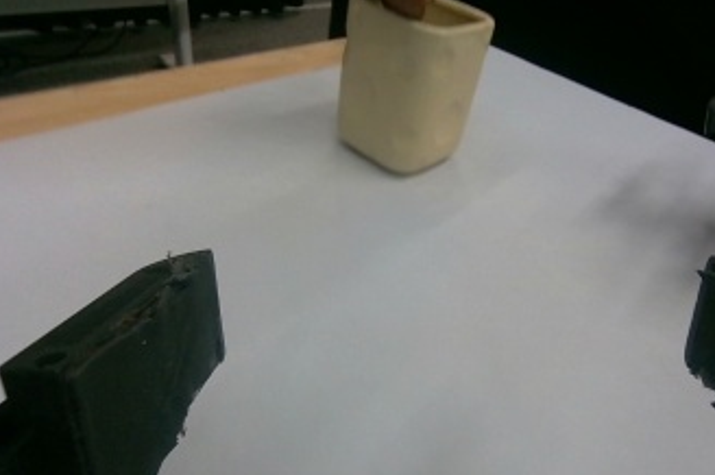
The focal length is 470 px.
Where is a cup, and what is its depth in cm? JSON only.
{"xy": [410, 79], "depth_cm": 30.5}
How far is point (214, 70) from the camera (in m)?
0.476
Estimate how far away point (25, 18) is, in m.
1.482
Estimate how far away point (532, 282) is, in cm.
29.7
